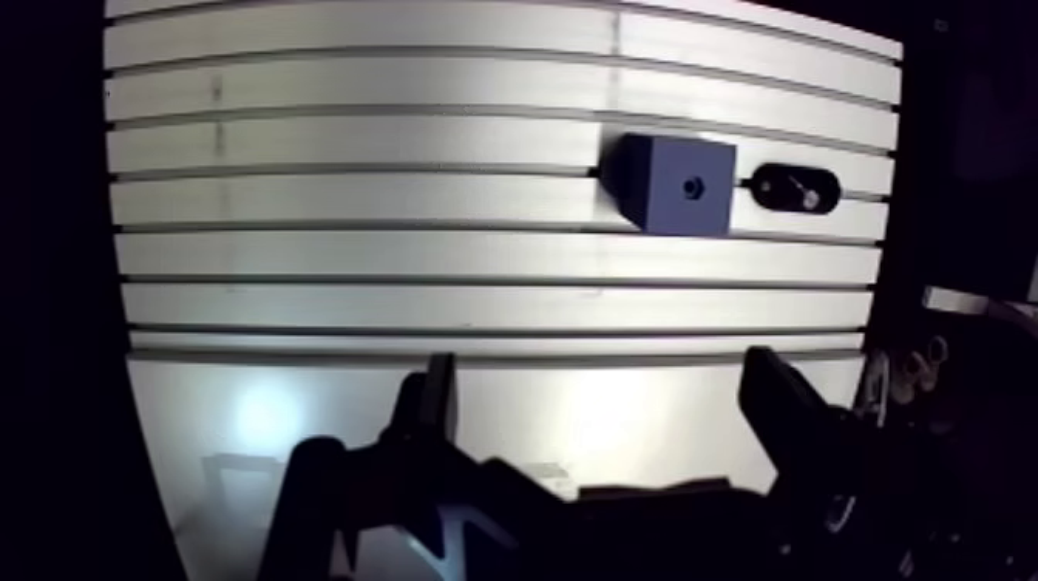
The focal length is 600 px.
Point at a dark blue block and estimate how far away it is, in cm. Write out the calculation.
Location: (668, 173)
Endpoints: (663, 233), (671, 137)
Apparent size = sqrt((671 - 663)^2 + (233 - 137)^2) = 96 px
Actual size ≈ 7.5 cm
Depth = focal length * actual size / apparent size = 600 * 7.5 / 96 = 46.9 cm
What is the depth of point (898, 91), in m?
0.497
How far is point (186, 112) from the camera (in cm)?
45.6
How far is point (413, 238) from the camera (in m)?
0.510
